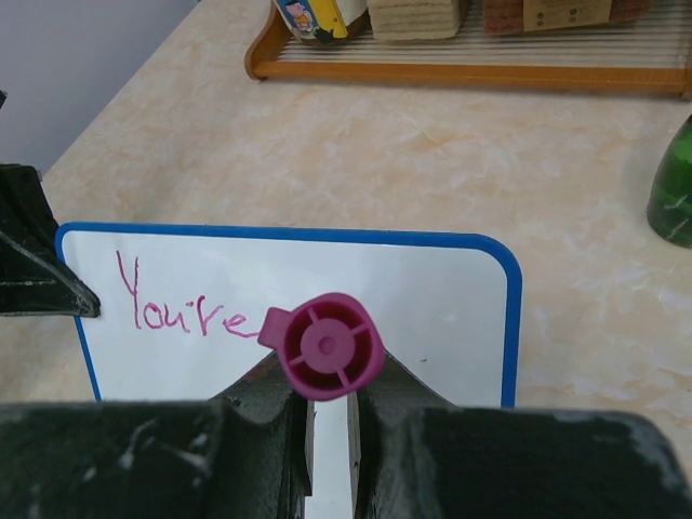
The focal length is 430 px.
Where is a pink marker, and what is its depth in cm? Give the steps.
Position in the image: (328, 343)
Endpoints: (302, 305), (347, 394)
Span in pixels = √((347 − 302)² + (394 − 305)²) = 100 px
Actual span ≈ 1.8 cm
Distance from the camera = focal length × actual span ÷ span in pixels = 430 × 1.8 ÷ 100 = 7.7 cm
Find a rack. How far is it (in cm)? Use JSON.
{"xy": [642, 56], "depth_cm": 39.4}
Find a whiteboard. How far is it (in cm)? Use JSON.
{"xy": [186, 292], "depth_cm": 26.2}
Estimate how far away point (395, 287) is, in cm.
21.1
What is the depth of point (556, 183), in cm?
36.9
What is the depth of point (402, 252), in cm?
20.6
